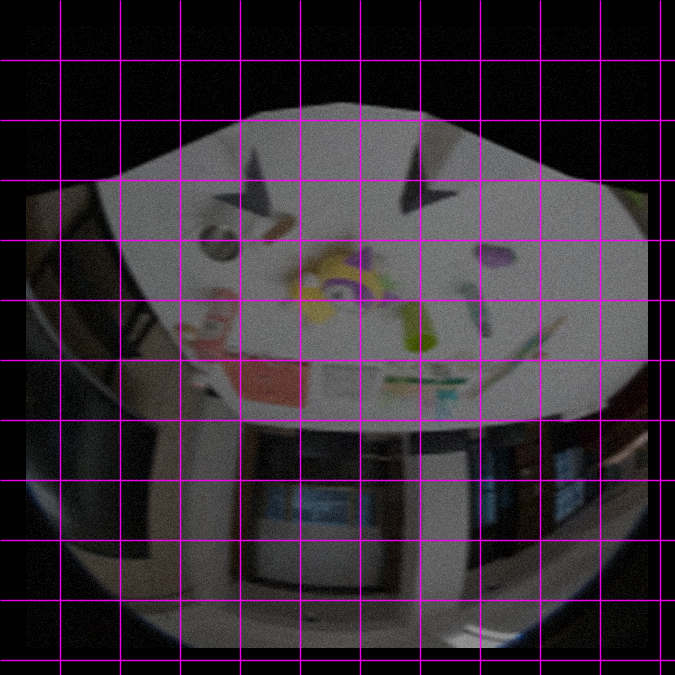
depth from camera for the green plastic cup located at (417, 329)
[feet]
1.6 ft or so.

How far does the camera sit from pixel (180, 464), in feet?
Roughly 6.8 ft from the viewpoint.

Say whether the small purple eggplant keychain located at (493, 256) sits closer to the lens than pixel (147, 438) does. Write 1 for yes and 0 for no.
1

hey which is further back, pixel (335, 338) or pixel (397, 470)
That would be pixel (397, 470).

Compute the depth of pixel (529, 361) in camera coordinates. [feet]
About 2.4 ft from the camera.

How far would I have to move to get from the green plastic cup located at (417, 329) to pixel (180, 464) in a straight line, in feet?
Just about 9.1 ft.

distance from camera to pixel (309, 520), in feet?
Close to 12.4 ft.

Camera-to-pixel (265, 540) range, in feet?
11.2 ft.

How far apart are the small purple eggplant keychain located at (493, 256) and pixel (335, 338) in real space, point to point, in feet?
1.4 ft

